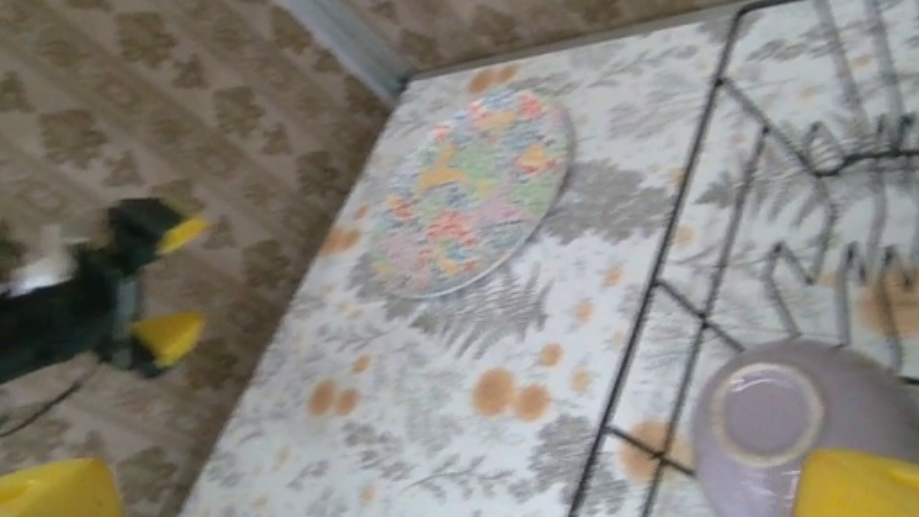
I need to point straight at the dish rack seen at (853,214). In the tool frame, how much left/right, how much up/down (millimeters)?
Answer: The gripper should go 263 mm right and 112 mm down.
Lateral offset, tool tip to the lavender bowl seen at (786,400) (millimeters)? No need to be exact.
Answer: I'd say 157 mm right.
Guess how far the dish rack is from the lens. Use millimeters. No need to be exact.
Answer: Close to 446 mm.
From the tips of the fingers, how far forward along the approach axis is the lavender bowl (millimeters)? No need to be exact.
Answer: 184 mm more.
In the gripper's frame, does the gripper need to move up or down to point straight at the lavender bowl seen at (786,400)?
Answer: It's down.
